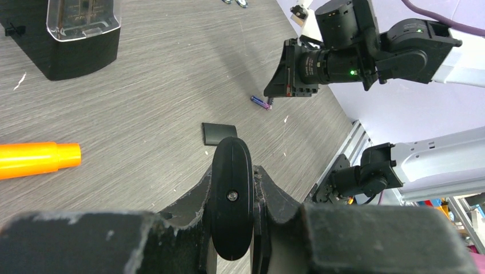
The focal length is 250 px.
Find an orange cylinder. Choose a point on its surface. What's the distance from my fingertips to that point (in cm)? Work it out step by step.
Where the fingertips would meet: pixel (237, 168), depth: about 14.9 cm
Orange cylinder: pixel (34, 158), depth: about 23.3 cm
Forward = object depth - fingertip depth = 23.3 - 14.9 = 8.4 cm
Right of the fingertips: about -19.5 cm
Down from the fingertips: about 0.1 cm
Straight-line distance = sqrt(forward^2 + right^2 + down^2) = sqrt(8.4^2 + (-19.5)^2 + 0.1^2) = 21.2 cm
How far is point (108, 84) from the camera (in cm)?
33.2
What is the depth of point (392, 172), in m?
0.45
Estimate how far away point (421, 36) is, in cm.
30.2
